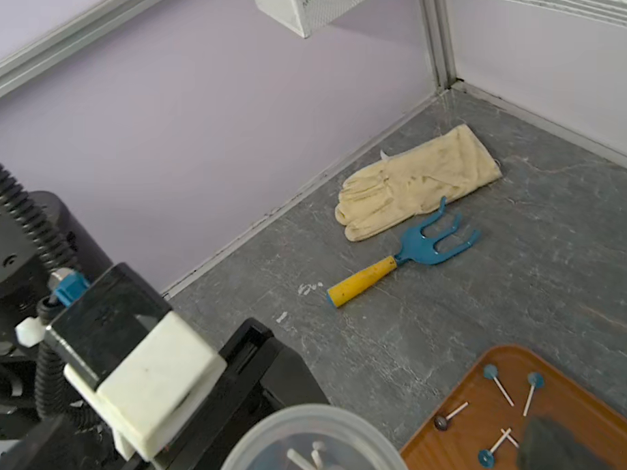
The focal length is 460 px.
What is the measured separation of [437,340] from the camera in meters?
0.565

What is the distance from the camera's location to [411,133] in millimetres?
803

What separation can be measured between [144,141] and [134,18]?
161mm

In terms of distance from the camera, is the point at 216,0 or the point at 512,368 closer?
the point at 512,368

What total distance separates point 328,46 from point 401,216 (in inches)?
11.14

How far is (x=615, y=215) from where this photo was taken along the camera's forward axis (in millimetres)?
584

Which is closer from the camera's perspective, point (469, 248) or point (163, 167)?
point (469, 248)

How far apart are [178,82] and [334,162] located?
0.317 m

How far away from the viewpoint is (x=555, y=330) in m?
0.529

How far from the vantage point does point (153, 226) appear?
0.723 meters

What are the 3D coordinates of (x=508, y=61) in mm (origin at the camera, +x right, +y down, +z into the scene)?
(313, -263, 732)

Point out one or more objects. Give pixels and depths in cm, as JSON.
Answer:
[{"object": "rake", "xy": [406, 255], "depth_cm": 64.3}]

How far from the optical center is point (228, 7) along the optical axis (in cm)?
62.0

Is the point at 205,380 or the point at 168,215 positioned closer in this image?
the point at 205,380

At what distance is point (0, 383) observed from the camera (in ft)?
0.804

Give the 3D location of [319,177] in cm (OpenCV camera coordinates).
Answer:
(1.0, -10.2, 82.8)

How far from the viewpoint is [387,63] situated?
796mm

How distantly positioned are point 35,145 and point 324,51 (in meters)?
0.445
